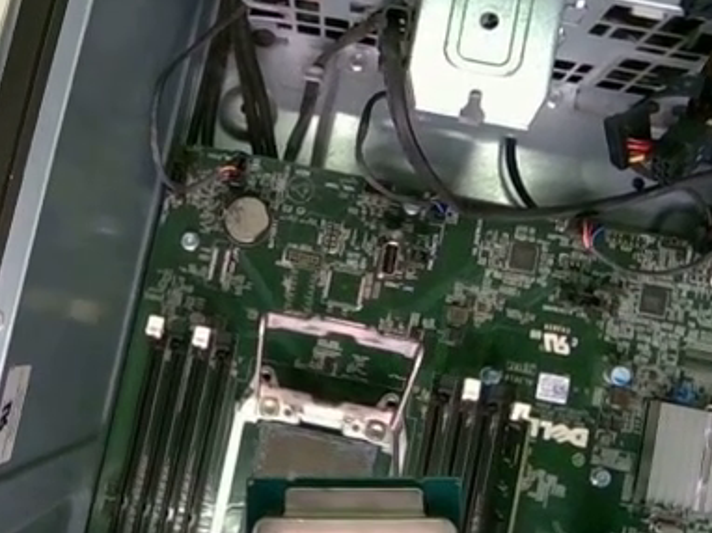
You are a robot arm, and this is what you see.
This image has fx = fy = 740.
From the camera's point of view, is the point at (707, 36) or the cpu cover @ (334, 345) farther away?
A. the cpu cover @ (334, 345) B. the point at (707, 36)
A
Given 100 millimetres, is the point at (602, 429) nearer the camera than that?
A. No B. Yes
A
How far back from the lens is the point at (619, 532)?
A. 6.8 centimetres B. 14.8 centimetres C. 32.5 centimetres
C
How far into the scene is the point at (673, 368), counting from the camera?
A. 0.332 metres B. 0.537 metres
A
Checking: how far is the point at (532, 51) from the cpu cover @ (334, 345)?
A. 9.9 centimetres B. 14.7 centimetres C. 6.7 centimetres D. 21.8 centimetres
B
